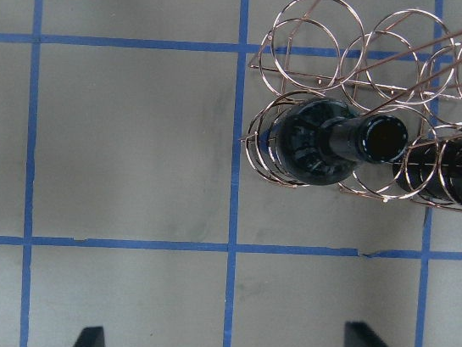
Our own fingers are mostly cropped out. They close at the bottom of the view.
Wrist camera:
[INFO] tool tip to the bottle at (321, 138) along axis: 12.8 cm
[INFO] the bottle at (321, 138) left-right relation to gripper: right
